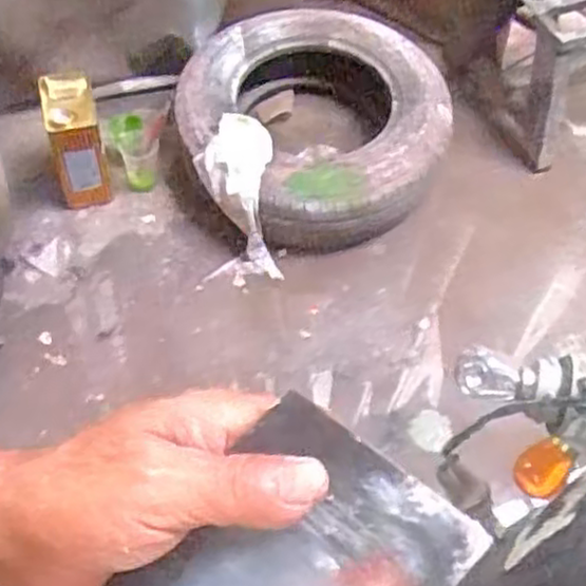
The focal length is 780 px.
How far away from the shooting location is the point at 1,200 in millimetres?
1246

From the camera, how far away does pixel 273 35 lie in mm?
1736

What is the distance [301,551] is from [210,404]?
6.1cm

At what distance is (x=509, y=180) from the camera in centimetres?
202.5

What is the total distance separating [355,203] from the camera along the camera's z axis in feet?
5.072

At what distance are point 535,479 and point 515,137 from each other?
1.784 metres

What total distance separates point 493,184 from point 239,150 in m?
0.798

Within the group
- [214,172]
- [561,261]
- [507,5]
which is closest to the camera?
[214,172]

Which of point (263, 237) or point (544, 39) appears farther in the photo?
point (544, 39)

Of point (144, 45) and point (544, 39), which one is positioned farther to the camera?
point (144, 45)

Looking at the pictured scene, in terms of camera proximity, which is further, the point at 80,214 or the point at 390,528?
the point at 80,214

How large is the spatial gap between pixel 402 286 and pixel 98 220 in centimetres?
67.1

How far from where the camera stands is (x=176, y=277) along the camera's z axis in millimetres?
1647

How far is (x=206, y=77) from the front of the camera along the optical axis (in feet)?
5.615

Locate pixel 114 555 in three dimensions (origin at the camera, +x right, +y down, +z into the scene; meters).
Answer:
(-0.059, 0.086, 0.264)

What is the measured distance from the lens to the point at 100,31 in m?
2.046

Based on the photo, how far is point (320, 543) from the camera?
282mm

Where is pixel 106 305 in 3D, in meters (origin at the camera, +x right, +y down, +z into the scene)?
(-0.389, 0.024, 1.619)

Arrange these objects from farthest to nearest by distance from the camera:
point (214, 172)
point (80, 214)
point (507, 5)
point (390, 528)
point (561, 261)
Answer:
point (561, 261), point (507, 5), point (80, 214), point (214, 172), point (390, 528)

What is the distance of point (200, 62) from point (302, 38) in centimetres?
24.2

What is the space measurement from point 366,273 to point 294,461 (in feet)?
4.636

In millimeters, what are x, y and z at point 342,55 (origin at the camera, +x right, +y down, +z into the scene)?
(117, -562, 1791)

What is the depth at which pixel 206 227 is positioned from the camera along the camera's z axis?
5.347 ft
